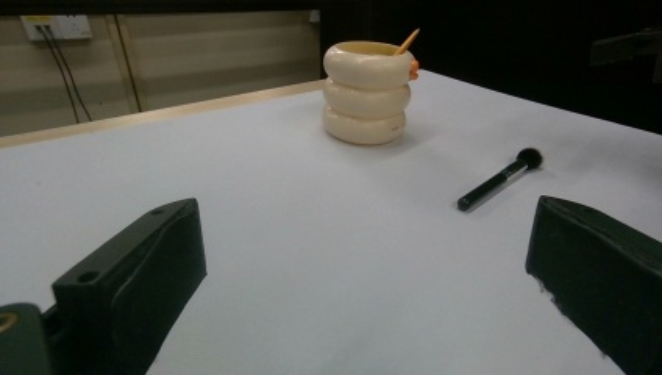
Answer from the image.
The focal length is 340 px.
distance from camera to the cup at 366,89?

14.1 in

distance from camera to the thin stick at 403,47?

14.9 in

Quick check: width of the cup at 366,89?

3.7 in

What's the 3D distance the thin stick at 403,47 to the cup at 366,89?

2.8 in

